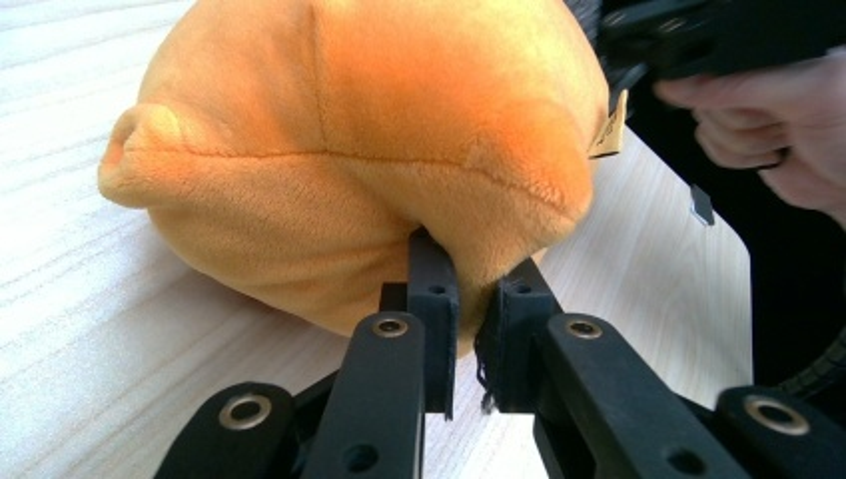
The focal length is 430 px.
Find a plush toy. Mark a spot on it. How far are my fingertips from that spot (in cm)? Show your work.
Where the fingertips would meet: pixel (462, 264), depth ≈ 11.2 cm
Plush toy: pixel (340, 124), depth ≈ 9.9 cm
Forward = object depth - fingertip depth = 9.9 - 11.2 = -1.3 cm
Right of the fingertips ≈ -2.9 cm
Down from the fingertips ≈ -3.3 cm
Total distance = sqrt(forward^2 + right^2 + down^2) = sqrt((-1.3)^2 + (-2.9)^2 + (-3.3)^2) = 4.6 cm
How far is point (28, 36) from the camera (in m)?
0.153
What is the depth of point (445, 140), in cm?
8.3
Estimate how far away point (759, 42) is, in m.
0.139
